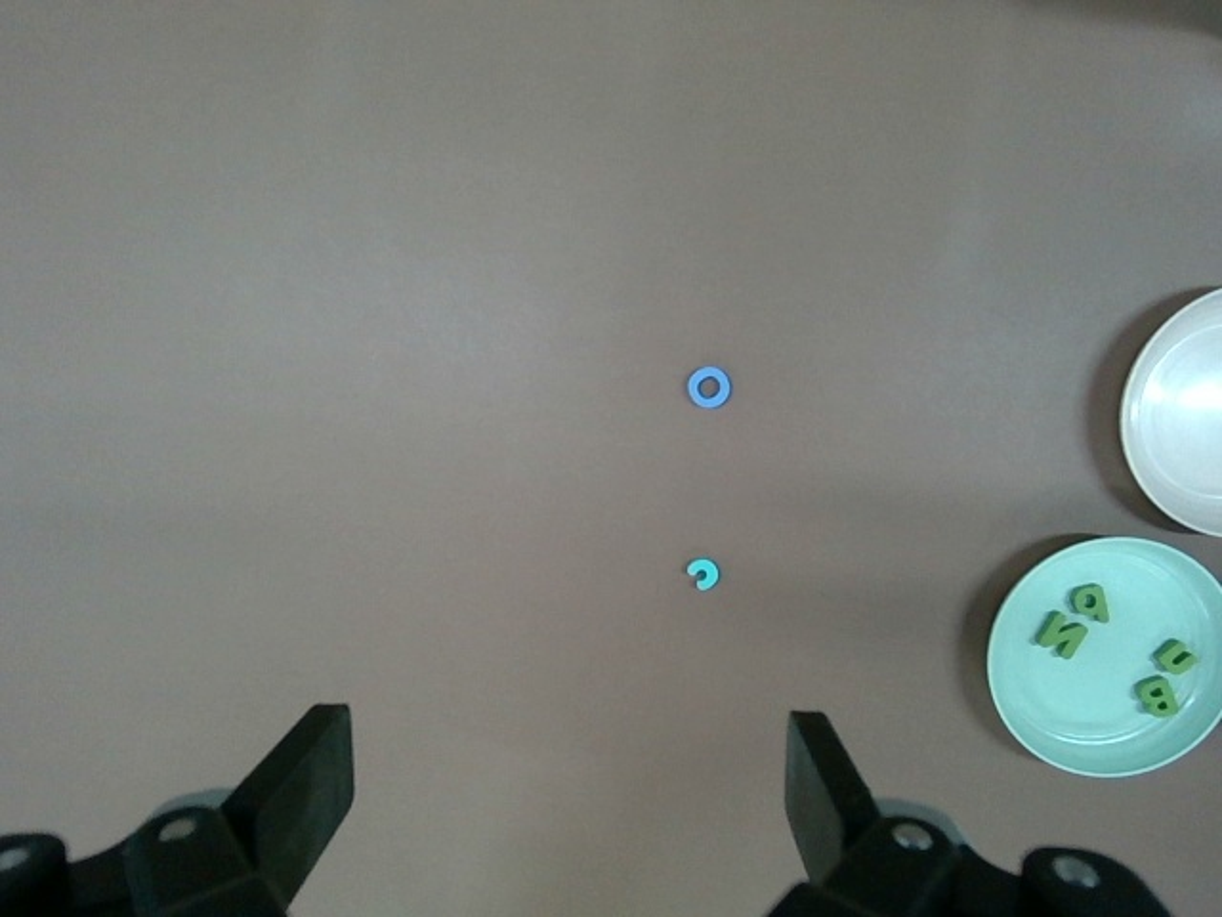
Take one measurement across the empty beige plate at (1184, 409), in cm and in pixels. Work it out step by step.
Real span ≈ 15.3 cm
Edge pixels: (1170, 319), (1170, 516)
Span in pixels = 516 - 319 = 197 px
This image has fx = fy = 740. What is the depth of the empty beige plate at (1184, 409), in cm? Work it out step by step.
Distance from the camera = focal length * real span / span in pixels = 740 * 15.3 / 197 = 57.5 cm
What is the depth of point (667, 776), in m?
0.640
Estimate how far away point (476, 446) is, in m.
0.617
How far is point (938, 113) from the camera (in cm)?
57.6
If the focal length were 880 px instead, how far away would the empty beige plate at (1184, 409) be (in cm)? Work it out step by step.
Distance from the camera = focal length * real span / span in pixels = 880 * 15.3 / 197 = 68.3 cm
